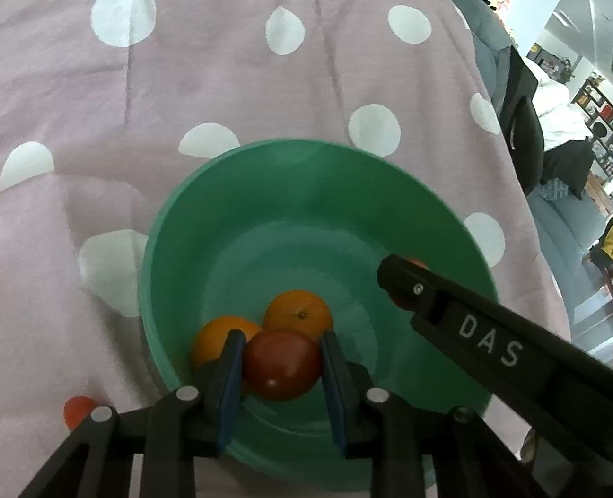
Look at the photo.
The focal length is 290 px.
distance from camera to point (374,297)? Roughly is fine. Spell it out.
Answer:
nine inches
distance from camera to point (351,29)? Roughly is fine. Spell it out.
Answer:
twelve inches
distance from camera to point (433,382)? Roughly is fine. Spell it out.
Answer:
seven inches
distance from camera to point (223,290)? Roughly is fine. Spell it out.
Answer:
seven inches
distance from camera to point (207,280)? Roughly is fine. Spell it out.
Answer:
seven inches
